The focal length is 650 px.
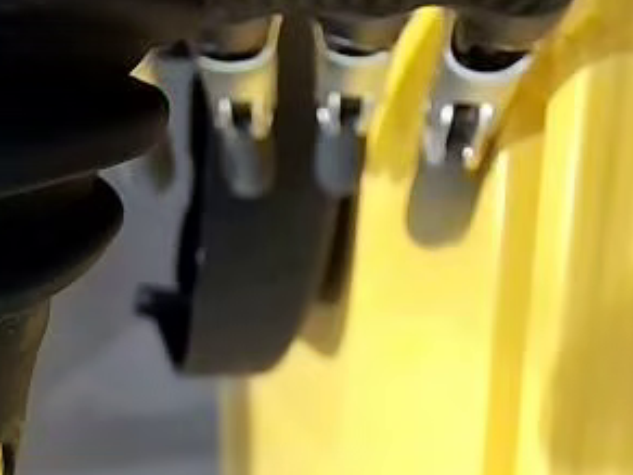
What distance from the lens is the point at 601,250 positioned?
0.390 ft

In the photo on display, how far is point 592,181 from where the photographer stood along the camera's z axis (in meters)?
0.117

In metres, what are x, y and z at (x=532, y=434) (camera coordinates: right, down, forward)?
(0.040, 0.037, 0.125)

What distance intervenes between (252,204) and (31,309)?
146 mm

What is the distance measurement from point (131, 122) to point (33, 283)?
1.7 centimetres

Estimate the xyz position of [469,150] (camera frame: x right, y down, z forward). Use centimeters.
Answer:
(2.8, -1.6, 12.8)

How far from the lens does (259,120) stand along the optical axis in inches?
6.02

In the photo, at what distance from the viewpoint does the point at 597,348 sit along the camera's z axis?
122mm

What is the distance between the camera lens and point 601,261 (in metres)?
0.119

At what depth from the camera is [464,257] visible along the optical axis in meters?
0.138

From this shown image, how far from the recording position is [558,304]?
4.70 inches

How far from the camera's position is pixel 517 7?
9.2 centimetres

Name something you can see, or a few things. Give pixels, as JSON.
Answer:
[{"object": "housing", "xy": [250, 270]}]
